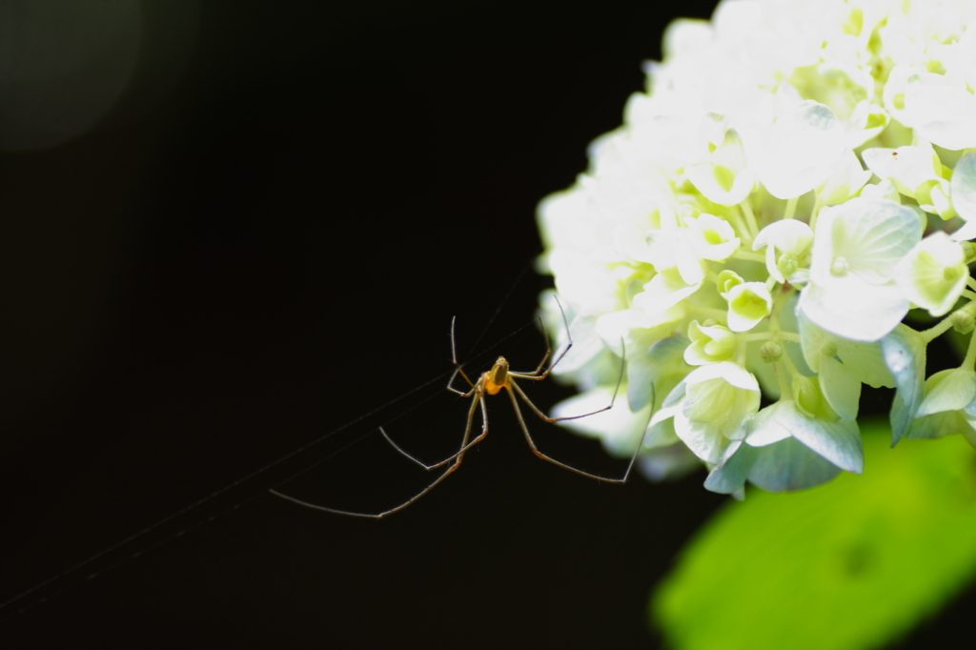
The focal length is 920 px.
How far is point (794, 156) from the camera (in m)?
0.13
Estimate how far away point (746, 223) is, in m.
0.14
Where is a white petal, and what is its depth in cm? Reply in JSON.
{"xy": [855, 309], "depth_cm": 11.9}
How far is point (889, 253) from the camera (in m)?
0.12
